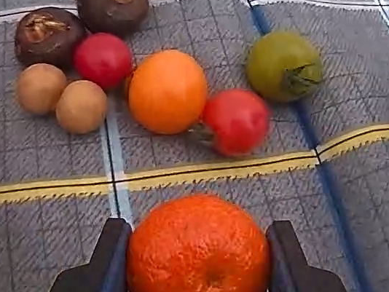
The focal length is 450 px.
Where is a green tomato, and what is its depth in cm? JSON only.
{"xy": [284, 67], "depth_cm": 21.4}
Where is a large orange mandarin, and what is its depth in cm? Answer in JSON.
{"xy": [199, 267], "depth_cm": 9.9}
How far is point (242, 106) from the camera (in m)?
0.200
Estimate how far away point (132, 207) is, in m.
0.196
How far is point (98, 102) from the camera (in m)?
0.200
